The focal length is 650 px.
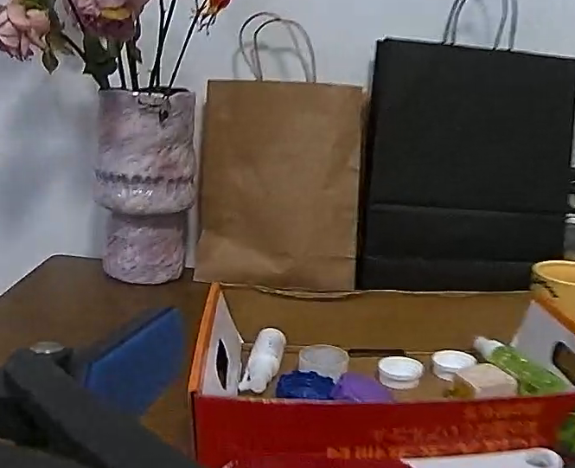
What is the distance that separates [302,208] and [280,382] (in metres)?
0.326

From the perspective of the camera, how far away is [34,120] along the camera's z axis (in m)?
0.885

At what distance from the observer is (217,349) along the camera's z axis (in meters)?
0.527

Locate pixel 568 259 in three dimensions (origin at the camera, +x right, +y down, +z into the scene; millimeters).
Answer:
(341, 38, 738)

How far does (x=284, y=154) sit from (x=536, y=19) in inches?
15.66

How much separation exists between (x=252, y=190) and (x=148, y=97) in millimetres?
181

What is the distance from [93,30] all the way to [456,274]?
520 mm

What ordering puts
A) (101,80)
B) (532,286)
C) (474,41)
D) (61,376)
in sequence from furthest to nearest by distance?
(474,41) → (101,80) → (532,286) → (61,376)

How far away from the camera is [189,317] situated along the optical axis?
0.727 m

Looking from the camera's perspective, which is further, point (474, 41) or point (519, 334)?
point (474, 41)

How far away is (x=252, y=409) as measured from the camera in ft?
1.350

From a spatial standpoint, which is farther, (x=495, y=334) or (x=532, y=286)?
(x=532, y=286)

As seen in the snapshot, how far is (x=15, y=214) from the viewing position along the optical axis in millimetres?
923

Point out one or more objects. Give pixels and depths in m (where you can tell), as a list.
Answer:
- red cardboard box (397, 425): 0.419 m
- blue lid (306, 386)
- purple gear-shaped lid (362, 387)
- beige plug adapter (485, 381): 0.522 m

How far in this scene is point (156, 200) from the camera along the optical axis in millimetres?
781

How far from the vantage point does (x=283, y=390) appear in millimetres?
525

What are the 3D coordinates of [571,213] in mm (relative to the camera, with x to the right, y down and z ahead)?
(362, -21, 773)

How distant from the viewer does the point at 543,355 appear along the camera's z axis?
1.937 feet
